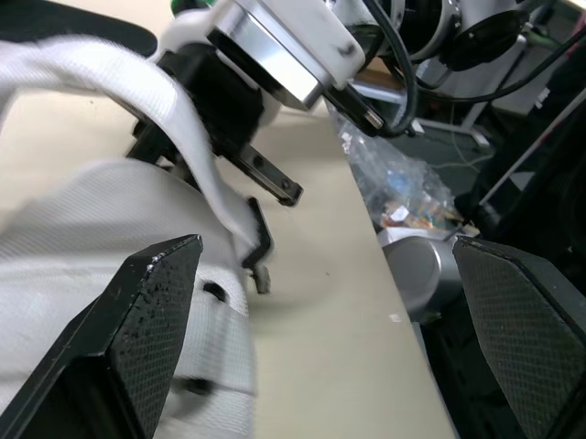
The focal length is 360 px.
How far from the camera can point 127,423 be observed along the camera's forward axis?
0.204 feet

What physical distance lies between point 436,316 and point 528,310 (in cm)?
38.6

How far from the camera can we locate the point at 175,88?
11.3 centimetres

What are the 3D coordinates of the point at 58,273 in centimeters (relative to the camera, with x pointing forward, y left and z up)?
(10.9, 7.3, -1.7)

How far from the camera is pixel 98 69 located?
0.102 metres

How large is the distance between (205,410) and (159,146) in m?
0.097

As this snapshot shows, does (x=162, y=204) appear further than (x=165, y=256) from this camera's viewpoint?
Yes

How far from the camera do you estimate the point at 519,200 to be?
0.500 meters

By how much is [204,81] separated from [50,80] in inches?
2.07

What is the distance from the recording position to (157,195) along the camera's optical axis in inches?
5.41

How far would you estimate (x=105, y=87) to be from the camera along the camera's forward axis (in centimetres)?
10.3

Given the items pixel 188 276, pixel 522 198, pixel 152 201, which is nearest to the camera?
pixel 188 276

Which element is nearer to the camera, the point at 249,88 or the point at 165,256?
the point at 165,256

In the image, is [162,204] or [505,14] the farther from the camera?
[505,14]

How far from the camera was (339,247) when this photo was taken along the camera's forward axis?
0.221 m

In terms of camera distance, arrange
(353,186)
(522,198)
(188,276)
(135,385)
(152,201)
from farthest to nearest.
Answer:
1. (522,198)
2. (353,186)
3. (152,201)
4. (188,276)
5. (135,385)

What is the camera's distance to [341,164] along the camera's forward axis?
0.282 m

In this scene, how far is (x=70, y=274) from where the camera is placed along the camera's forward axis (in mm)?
111

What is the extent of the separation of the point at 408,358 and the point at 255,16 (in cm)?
16.6

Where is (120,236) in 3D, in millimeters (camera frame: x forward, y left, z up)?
(126, 61, -6)

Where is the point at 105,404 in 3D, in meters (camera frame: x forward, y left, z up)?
(0.059, 0.031, -0.031)

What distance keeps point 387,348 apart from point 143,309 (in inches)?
5.73

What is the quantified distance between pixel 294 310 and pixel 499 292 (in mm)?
116
